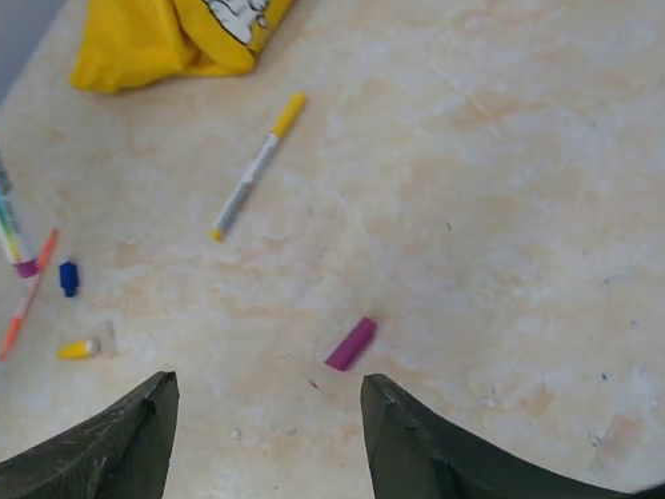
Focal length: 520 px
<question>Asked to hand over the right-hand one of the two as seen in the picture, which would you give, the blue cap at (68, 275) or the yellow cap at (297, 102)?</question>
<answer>The yellow cap.</answer>
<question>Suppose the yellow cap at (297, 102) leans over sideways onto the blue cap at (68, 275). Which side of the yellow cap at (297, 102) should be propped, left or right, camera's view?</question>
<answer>Left.</answer>
